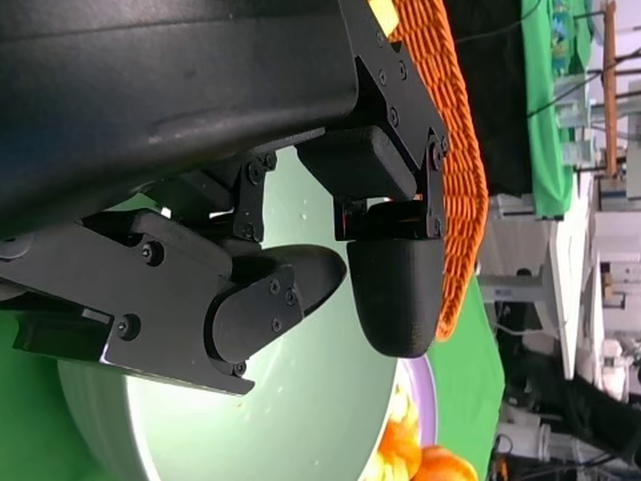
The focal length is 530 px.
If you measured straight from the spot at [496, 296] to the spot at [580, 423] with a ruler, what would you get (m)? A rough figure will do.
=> 1.0 meters
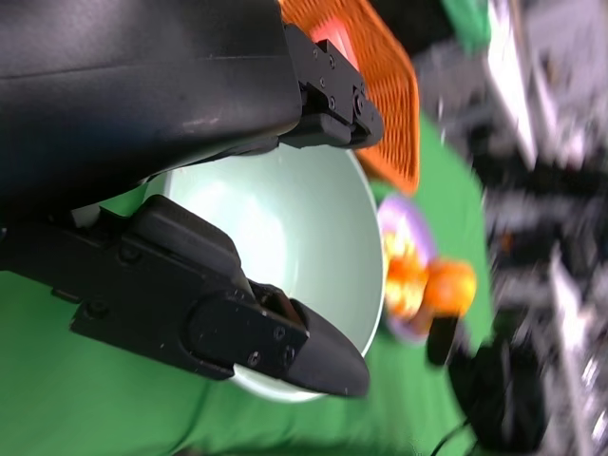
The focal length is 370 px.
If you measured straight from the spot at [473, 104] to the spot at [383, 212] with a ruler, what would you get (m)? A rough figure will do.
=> 1.0 meters
